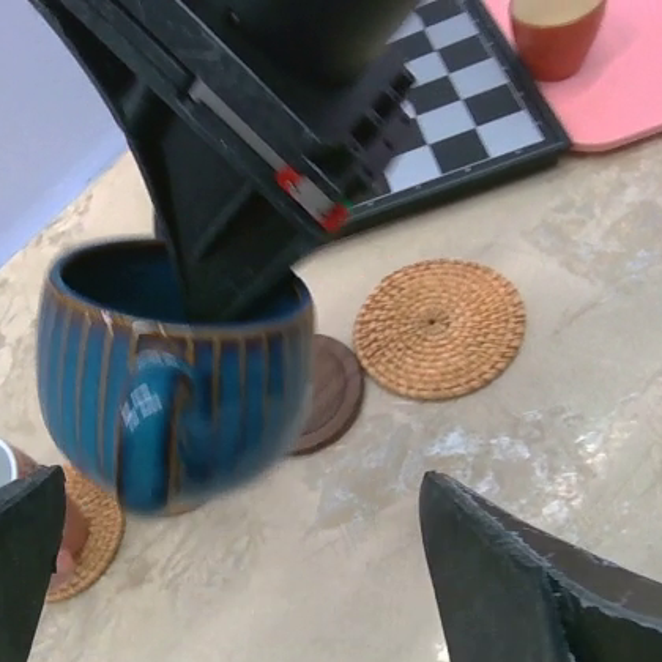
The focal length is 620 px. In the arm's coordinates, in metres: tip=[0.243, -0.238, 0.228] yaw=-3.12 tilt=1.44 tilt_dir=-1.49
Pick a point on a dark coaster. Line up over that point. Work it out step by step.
Dark coaster: at (336, 405)
Going straight down, the gripper lands at: (406, 643)
Gap right in the picture ≈ -0.025 m
Gap up in the picture ≈ 0.141 m
Picture right, in the arm's axes = (cos(yaw), sin(yaw)) = (cos(-3.12), sin(-3.12)) = (-1.000, -0.022)
Picture up, in the arm's axes = (-sin(yaw), cos(yaw)) = (0.022, -1.000)
Move = gap right × picture right + gap up × picture up = -0.025 × (-1.000, -0.022) + 0.141 × (0.022, -1.000) = (0.028, -0.140) m
New position = tip + move = (0.243, -0.238) + (0.028, -0.140) = (0.271, -0.378) m
Length of the move = √(0.028² + (-0.140)²) = 0.143 m
Lined up before the move (within 0.02 m)? 0.143 ≥ 0.02, so no
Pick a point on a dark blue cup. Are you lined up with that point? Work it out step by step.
Dark blue cup: at (172, 409)
Going straight down, the gripper lands at: (406, 643)
Gap right in the picture ≈ -0.012 m
Gap up in the picture ≈ 0.015 m
Picture right, in the arm's axes = (cos(yaw), sin(yaw)) = (cos(-3.12), sin(-3.12)) = (-1.000, -0.022)
Picture up, in the arm's axes = (-sin(yaw), cos(yaw)) = (0.022, -1.000)
Move = gap right × picture right + gap up × picture up = -0.012 × (-1.000, -0.022) + 0.015 × (0.022, -1.000) = (0.012, -0.015) m
New position = tip + move = (0.243, -0.238) + (0.012, -0.015) = (0.255, -0.253) m
Length of the move = √(0.012² + (-0.015)²) = 0.019 m
Lined up (within 0.02 m)? 0.019 < 0.02, so yes
